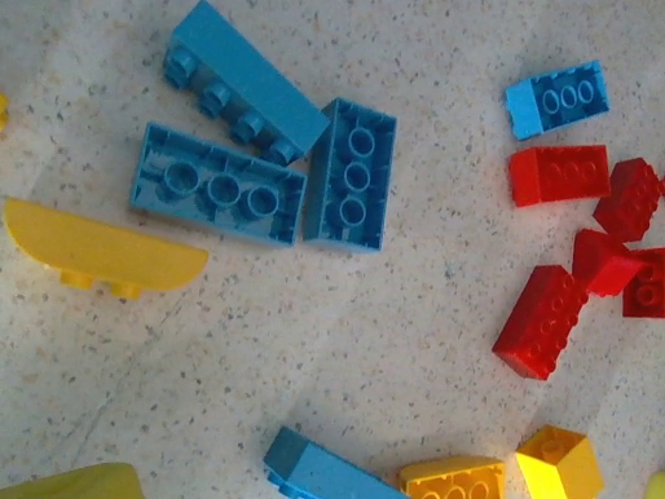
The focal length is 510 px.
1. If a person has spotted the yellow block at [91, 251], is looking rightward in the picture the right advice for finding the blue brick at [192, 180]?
yes
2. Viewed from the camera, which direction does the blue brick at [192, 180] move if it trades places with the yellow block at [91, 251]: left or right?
left
